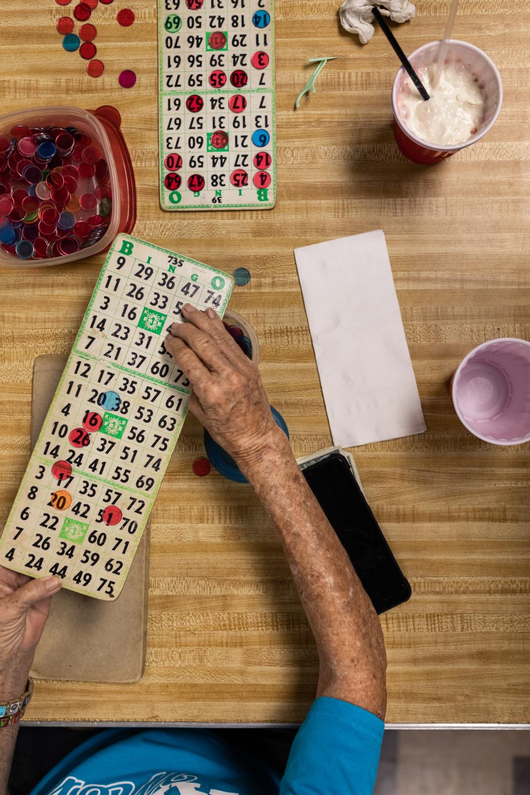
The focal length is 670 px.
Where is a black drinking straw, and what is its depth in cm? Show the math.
Location: (400, 53)
Edge pixels: (373, 7), (426, 99)
Span in pixels = sqrt((426 - 373)^2 + (99 - 7)^2) = 106 px
Actual span: about 9.0 cm
Depth = focal length * actual span / span in pixels = 670 * 9.0 / 106 = 56.9 cm
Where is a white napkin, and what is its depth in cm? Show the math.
Location: (360, 340)
Edge pixels: (337, 241), (380, 439)
Span in pixels = sqrt((380 - 337)^2 + (439 - 241)^2) = 203 px
Actual span: about 19.3 cm
Depth = focal length * actual span / span in pixels = 670 * 19.3 / 203 = 63.7 cm
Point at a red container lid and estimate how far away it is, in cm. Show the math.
Location: (120, 165)
Edge pixels: (109, 105), (131, 230)
Span in pixels = sqrt((131 - 109)^2 + (230 - 105)^2) = 127 px
Actual span: about 12.0 cm
Depth = focal length * actual span / span in pixels = 670 * 12.0 / 127 = 63.3 cm
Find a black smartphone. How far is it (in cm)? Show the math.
Location: (358, 530)
Edge pixels: (321, 460), (395, 605)
Span in pixels = sqrt((395 - 321)^2 + (605 - 460)^2) = 163 px
Actual span: about 15.1 cm
Depth = focal length * actual span / span in pixels = 670 * 15.1 / 163 = 62.1 cm
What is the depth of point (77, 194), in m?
0.633
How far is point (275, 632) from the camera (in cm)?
62.7
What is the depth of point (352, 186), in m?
0.640
